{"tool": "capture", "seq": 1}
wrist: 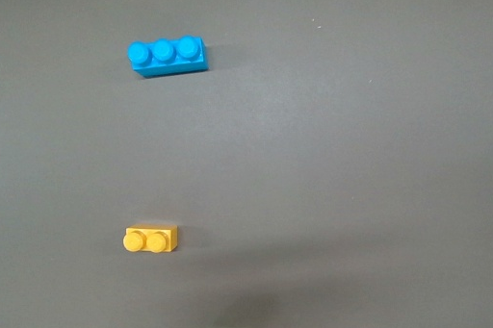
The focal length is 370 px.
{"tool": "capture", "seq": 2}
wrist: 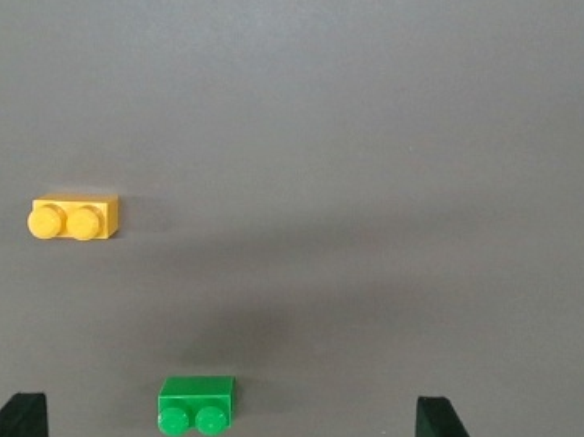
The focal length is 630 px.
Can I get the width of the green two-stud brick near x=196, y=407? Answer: 66 millimeters, roughly.
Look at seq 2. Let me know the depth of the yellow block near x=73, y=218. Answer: That's 505 millimeters.
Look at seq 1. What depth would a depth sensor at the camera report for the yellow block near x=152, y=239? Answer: About 504 millimeters from the camera.
